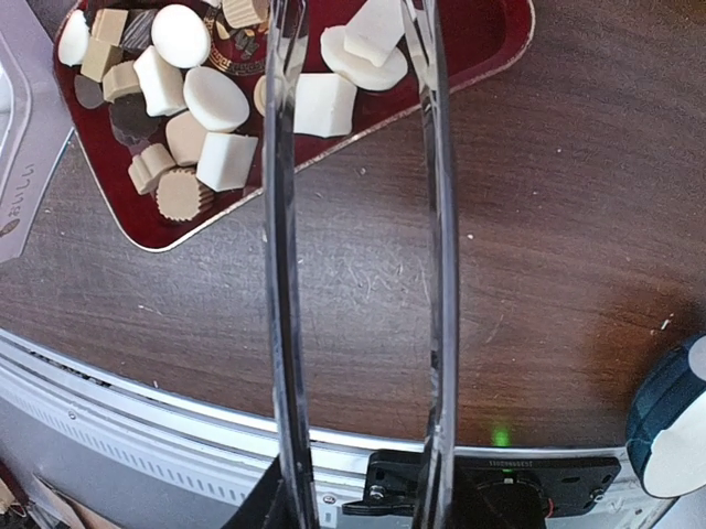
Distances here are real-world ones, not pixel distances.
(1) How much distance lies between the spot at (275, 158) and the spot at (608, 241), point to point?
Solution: Looks like 182 millimetres.
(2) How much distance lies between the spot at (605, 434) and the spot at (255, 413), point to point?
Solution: Looks like 255 millimetres.
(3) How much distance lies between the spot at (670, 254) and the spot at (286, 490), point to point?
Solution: Looks like 226 millimetres.
